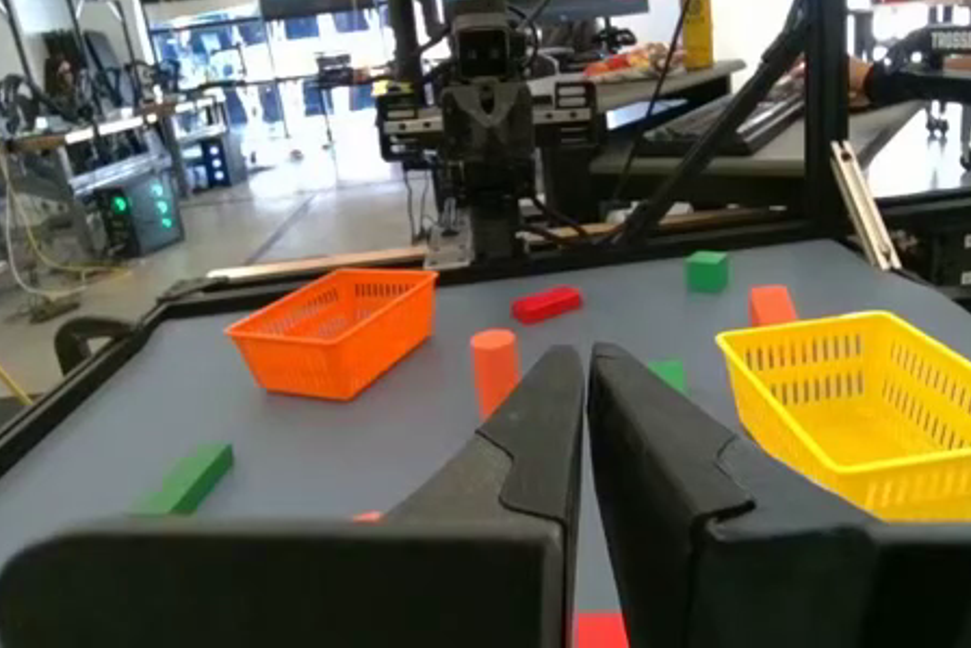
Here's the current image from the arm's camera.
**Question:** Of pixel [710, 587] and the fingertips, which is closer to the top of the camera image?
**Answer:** the fingertips

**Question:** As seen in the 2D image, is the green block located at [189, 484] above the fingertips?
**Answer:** no

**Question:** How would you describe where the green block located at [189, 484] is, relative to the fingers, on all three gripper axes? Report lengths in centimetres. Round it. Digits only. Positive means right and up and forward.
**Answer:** (-21, -21, +26)

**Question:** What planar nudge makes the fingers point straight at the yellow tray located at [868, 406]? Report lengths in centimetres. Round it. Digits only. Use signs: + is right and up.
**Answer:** (+21, -18)

